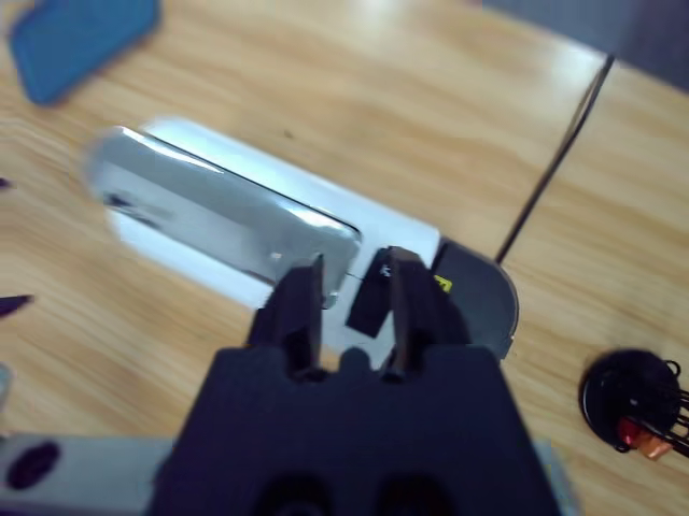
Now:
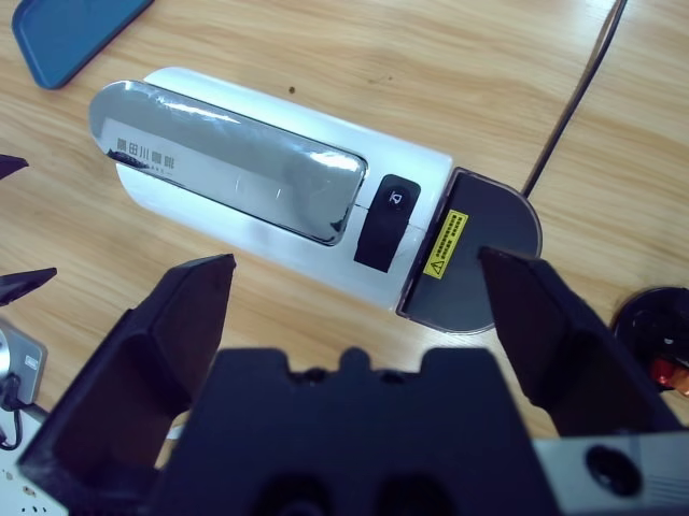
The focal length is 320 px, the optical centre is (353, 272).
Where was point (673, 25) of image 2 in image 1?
[646, 105]
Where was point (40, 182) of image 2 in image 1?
[20, 199]
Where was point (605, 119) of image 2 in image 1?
[578, 189]
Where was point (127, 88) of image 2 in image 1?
[130, 139]
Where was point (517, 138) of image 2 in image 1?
[497, 199]
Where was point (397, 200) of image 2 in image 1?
[388, 273]
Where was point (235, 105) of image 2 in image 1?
[237, 167]
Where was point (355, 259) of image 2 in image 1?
[347, 324]
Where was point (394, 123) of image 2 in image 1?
[384, 175]
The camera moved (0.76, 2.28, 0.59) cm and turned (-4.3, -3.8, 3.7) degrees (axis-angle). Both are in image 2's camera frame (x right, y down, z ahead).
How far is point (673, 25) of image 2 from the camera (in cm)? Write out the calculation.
Match in image 1: (646, 105)
Lens distortion: too large to triangulate
Estimated depth ≈ 32.1 cm
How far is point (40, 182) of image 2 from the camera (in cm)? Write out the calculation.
Match in image 1: (20, 199)
Lens distortion: too large to triangulate
Estimated depth ≈ 46.0 cm
